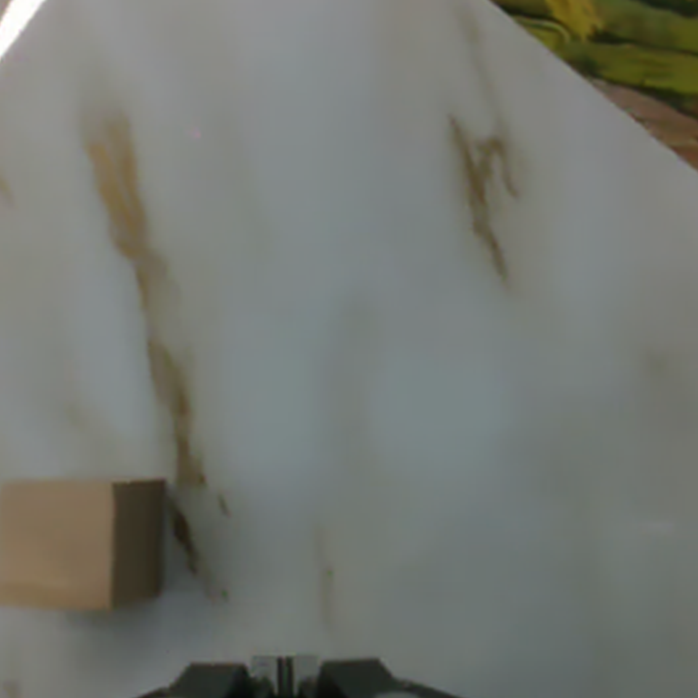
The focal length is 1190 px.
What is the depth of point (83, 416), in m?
0.317
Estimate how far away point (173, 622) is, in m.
0.307
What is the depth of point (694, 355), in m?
0.281
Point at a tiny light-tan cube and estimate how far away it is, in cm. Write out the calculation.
Position in the image: (75, 527)
Edges: (80, 482), (80, 609)
Apparent size = 609 - 482 = 127 px
True size: about 3.0 cm
Depth = focal length * true size / apparent size = 1190 * 3.0 / 127 = 28.1 cm
